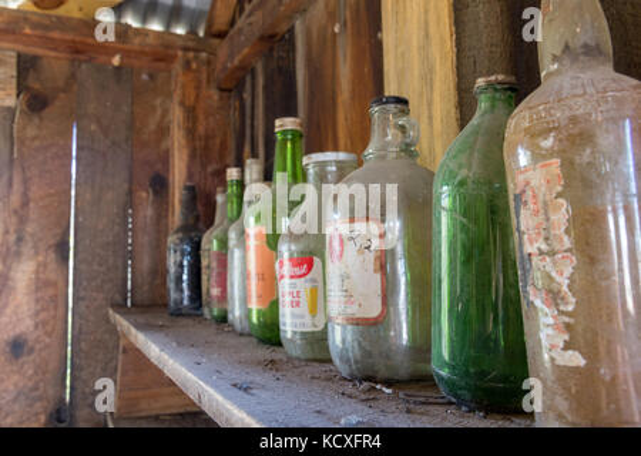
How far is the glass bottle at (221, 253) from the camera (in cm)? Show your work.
Edges: (234, 167), (213, 320)
Physical size ≈ 35.3 cm
Size in the image = √((234 - 213)² + (320 - 167)²) = 154 px
Focal length ≈ 530 px
Depth = focal length × physical size / size in the image = 530 × 35.3 / 154 = 121.5 cm
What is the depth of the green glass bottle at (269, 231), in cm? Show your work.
Edges: (286, 116), (255, 337)
Physical size ≈ 35.9 cm
Size in the image = √((286 - 255)² + (337 - 116)²) = 223 px
Depth = focal length × physical size / size in the image = 530 × 35.9 / 223 = 85.3 cm
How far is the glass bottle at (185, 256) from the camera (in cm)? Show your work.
Edges: (185, 183), (183, 315)
Physical size ≈ 36.3 cm
Size in the image = √((185 - 183)² + (315 - 183)²) = 132 px
Depth = focal length × physical size / size in the image = 530 × 36.3 / 132 = 145.8 cm
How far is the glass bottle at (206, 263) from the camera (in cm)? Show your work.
Edges: (222, 187), (203, 316)
Physical size ≈ 32.7 cm
Size in the image = √((222 - 203)² + (316 - 187)²) = 130 px
Depth = focal length × physical size / size in the image = 530 × 32.7 / 130 = 133.3 cm
